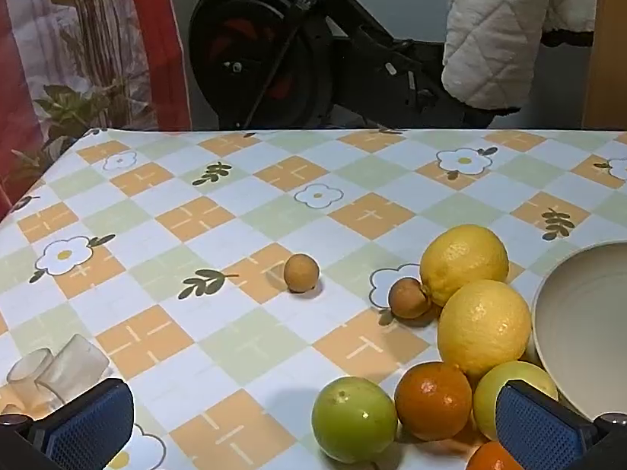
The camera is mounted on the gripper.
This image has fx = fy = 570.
Check whether the width of the green fruit at pixel x=353, y=411 is under 90 mm. Answer yes or no. -> yes
Tell me how far into the scene the exercise bike at pixel x=285, y=43 sits, measured from the camera. -> about 1302 mm
